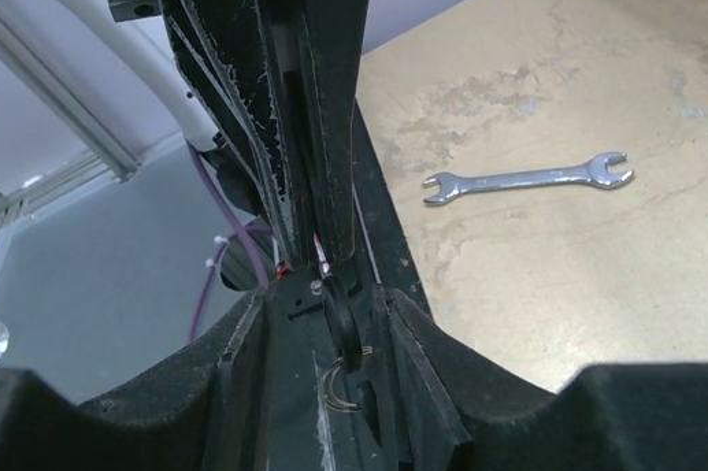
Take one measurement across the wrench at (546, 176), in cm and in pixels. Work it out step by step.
Actual span ≈ 14.0 cm
Edge pixels: (438, 187), (609, 170)
Span in pixels = √((609 - 438)² + (187 - 170)²) = 172 px
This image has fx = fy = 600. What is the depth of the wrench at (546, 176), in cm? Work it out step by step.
Depth = focal length · actual span / span in pixels = 600 · 14.0 / 172 = 48.8 cm
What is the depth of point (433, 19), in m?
0.732
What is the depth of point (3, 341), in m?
0.679
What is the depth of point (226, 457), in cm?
8.1
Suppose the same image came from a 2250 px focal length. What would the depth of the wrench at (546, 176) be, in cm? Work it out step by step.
Depth = focal length · actual span / span in pixels = 2250 · 14.0 / 172 = 183.1 cm
